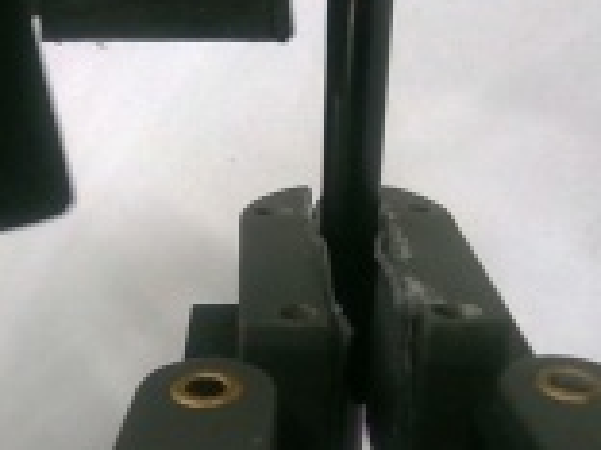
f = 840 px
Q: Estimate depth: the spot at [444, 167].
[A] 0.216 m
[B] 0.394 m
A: A
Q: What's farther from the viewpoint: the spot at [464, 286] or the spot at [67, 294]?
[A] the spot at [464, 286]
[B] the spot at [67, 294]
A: B
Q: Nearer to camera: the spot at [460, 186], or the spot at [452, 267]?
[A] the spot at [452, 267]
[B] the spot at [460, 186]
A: A
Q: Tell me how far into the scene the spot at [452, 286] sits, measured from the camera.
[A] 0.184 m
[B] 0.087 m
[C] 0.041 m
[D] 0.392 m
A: B
